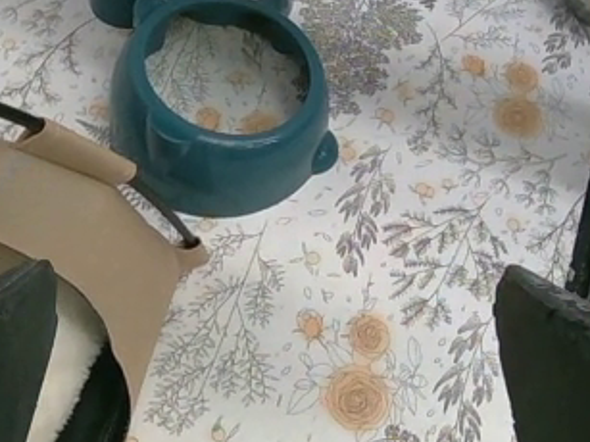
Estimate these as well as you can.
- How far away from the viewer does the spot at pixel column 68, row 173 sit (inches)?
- 13.4 inches
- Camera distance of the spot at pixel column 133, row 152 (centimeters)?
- 50.0 centimeters
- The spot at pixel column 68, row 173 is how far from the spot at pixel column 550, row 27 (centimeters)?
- 45.7 centimeters
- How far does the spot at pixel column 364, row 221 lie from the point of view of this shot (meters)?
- 0.530 meters
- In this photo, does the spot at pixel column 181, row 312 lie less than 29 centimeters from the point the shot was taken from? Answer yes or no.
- no
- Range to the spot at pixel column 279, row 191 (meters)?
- 0.523 meters
